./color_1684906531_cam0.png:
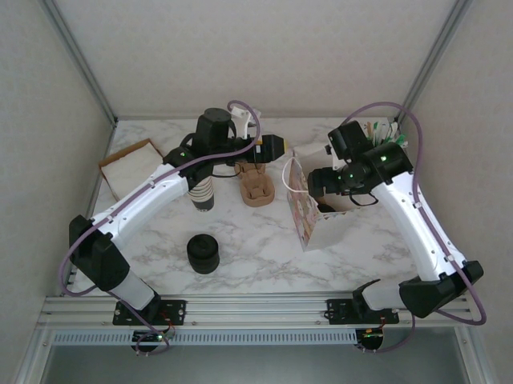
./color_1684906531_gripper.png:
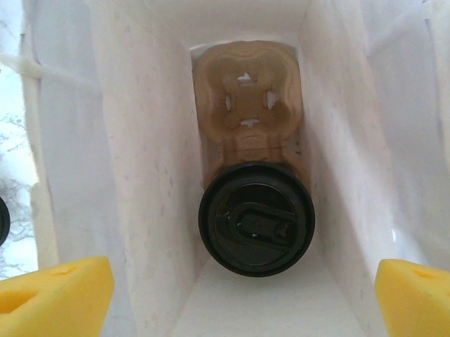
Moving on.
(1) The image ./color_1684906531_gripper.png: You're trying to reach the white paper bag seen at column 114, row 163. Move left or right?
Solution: Left.
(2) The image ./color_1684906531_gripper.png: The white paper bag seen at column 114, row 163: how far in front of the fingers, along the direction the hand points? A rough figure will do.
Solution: 6 cm.
